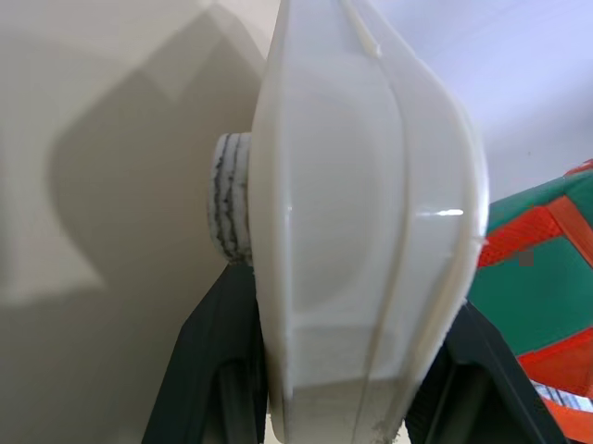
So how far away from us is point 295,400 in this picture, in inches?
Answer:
Its depth is about 2.5 in.
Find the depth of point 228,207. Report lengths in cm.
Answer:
6.2 cm or so.
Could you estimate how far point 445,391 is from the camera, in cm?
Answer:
Maybe 6.1 cm.
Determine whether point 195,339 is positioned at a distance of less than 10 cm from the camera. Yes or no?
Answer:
Yes.
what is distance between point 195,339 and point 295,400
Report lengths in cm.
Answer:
Approximately 2.1 cm.
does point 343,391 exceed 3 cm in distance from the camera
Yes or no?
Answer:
Yes.
